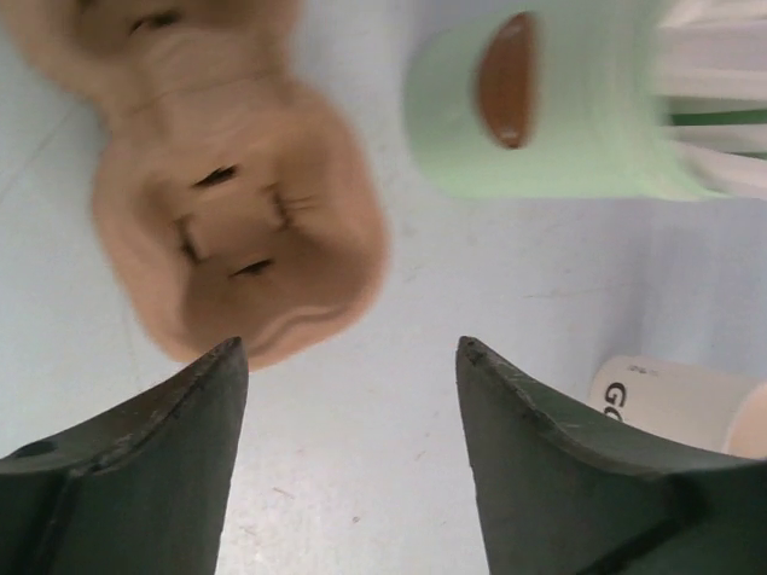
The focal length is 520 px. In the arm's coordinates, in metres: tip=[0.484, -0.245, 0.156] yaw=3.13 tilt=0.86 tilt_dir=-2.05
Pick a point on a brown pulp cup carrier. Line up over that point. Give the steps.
Brown pulp cup carrier: at (242, 225)
Going straight down, the gripper lands at: (269, 308)
Offset right in the image ≈ -0.001 m
Offset up in the image ≈ 0.034 m
Image right, in the arm's axes = (cos(yaw), sin(yaw)) = (cos(3.13), sin(3.13)) = (-1.000, 0.012)
Image up, in the arm's axes = (-sin(yaw), cos(yaw)) = (-0.012, -1.000)
Move = offset right * image right + offset up * image up = -0.001 * (-1.000, 0.012) + 0.034 * (-0.012, -1.000) = (0.001, -0.034) m
Goal = tip + move = (0.484, -0.245) + (0.001, -0.034) = (0.485, -0.279) m
Length of the move = sqrt(0.001^2 + (-0.034)^2) = 0.034 m
Lined up to begin with (within 0.02 m)? 0.034 >= 0.02, so no
